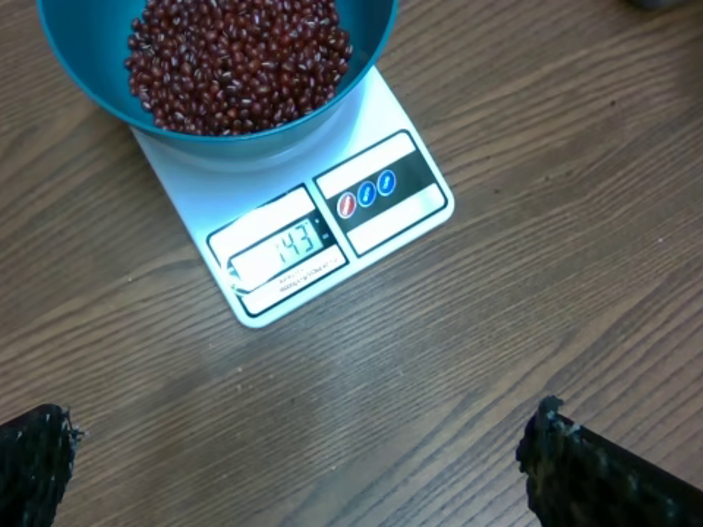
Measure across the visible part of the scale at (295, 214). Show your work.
True size ≈ 15.3 cm
Edge pixels: (189, 234), (405, 112)
Size in pixels = √((405 − 189)² + (234 − 112)²) = 248 px
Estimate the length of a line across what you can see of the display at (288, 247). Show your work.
True size ≈ 5.3 cm
Edge pixels: (239, 275), (316, 232)
Size in pixels = √((316 − 239)² + (275 − 232)²) = 88 px
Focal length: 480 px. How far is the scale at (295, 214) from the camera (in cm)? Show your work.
Depth = focal length × true size ÷ size in pixels = 480 × 15.3 ÷ 248 = 29.6 cm
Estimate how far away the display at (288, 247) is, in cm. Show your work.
Depth = focal length × true size ÷ size in pixels = 480 × 5.3 ÷ 88 = 28.9 cm
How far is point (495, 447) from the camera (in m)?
0.288
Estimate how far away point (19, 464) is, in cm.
8.0
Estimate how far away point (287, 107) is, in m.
0.258
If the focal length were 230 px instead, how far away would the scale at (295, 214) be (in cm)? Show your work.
Depth = focal length × true size ÷ size in pixels = 230 × 15.3 ÷ 248 = 14.2 cm
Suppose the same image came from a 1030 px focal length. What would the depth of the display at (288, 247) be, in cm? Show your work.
Depth = focal length × true size ÷ size in pixels = 1030 × 5.3 ÷ 88 = 62.0 cm
